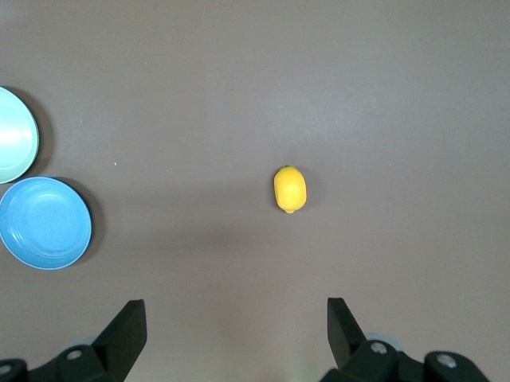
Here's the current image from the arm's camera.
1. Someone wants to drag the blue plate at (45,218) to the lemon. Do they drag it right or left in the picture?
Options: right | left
right
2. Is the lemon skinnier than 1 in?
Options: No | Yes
No
